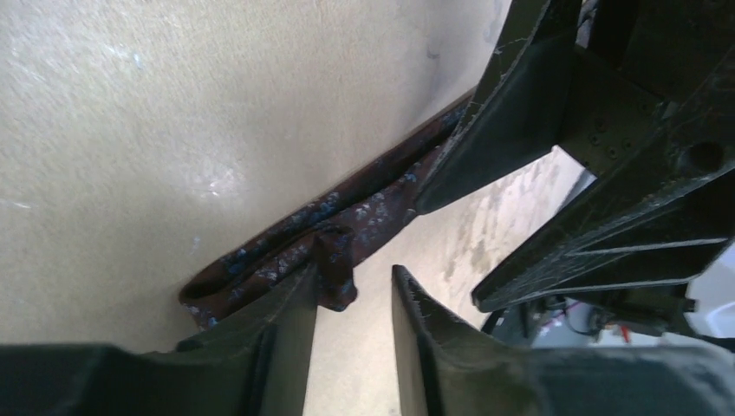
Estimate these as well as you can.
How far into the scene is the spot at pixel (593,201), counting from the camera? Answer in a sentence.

The spot at pixel (593,201) appears at a camera distance of 4.4 inches.

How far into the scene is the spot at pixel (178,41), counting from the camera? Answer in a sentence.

The spot at pixel (178,41) appears at a camera distance of 4.3 inches.

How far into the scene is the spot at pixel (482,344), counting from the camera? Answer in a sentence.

The spot at pixel (482,344) appears at a camera distance of 2.8 inches.

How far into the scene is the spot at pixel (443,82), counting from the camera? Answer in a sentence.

The spot at pixel (443,82) appears at a camera distance of 8.6 inches.

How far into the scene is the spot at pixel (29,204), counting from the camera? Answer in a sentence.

The spot at pixel (29,204) appears at a camera distance of 3.7 inches.

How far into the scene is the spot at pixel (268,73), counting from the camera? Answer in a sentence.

The spot at pixel (268,73) appears at a camera distance of 5.3 inches.

